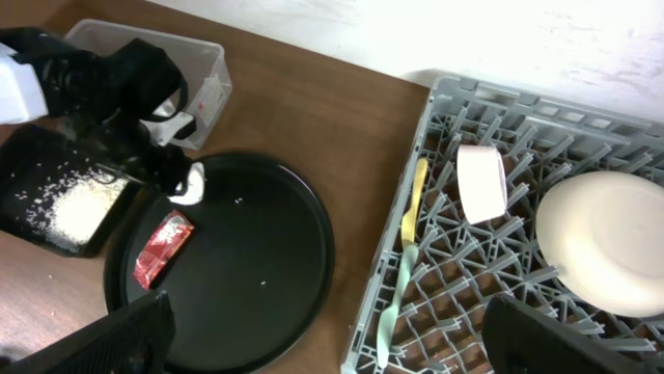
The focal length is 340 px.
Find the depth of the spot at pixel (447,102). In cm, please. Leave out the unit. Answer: 60.3
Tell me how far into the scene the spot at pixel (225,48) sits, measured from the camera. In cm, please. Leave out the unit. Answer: 75.1
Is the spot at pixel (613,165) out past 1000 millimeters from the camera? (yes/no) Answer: no
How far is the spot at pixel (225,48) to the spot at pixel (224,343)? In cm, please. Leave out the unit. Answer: 60.3
